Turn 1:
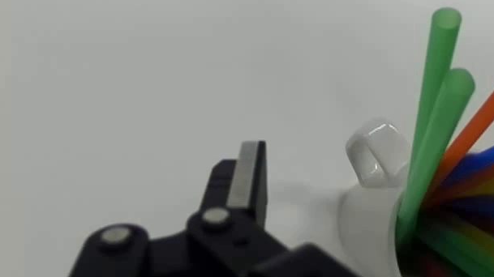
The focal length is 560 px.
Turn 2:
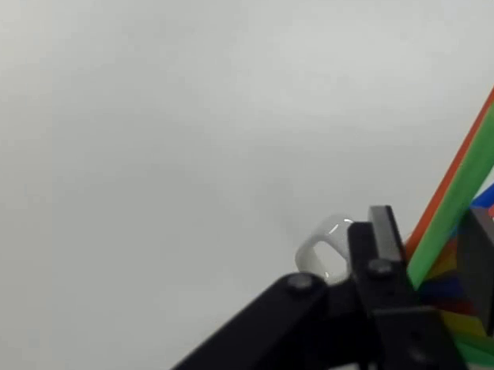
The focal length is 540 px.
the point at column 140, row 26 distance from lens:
13.8 inches
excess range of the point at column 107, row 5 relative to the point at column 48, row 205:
2.0 inches
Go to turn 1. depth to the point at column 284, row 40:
14.5 inches
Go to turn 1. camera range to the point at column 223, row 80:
14.2 inches
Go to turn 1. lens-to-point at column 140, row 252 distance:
4.3 inches
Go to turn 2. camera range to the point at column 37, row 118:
12.1 inches
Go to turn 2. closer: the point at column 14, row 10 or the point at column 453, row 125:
the point at column 14, row 10
